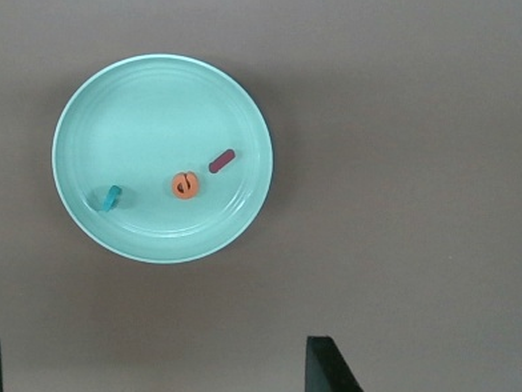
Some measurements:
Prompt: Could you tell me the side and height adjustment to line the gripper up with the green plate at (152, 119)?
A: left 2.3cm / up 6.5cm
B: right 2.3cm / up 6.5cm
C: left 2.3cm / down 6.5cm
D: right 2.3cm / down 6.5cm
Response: A

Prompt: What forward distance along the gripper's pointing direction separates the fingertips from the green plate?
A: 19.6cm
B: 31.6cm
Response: B

